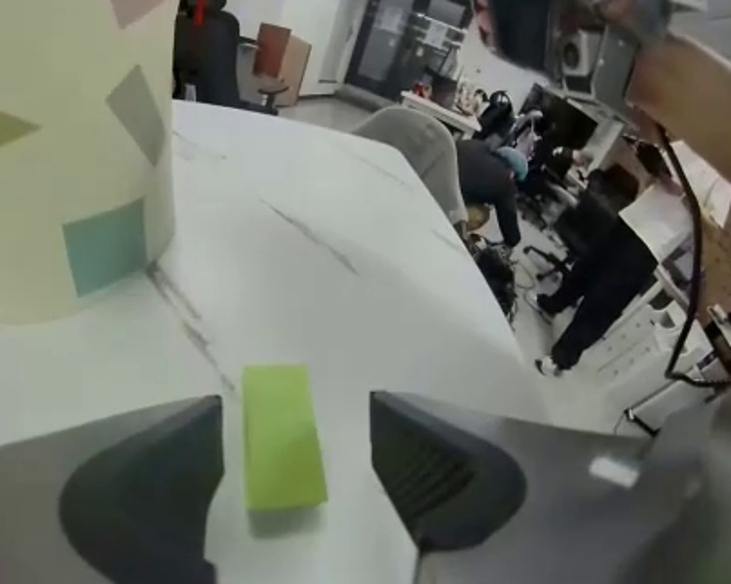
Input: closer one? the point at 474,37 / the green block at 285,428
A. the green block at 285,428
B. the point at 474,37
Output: A
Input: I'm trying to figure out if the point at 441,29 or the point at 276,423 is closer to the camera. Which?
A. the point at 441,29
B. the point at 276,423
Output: B
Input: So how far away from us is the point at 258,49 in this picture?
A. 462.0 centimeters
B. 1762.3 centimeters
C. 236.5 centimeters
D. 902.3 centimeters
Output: C
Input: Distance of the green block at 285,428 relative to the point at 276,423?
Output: 0.4 centimeters.
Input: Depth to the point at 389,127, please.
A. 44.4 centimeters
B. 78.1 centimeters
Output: B
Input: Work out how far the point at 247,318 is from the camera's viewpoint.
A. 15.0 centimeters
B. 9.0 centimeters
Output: A
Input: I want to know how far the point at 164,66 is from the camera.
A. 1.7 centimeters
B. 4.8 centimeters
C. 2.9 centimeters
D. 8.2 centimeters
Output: D
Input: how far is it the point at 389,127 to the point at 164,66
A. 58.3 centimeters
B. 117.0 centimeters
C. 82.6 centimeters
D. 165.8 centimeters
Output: C
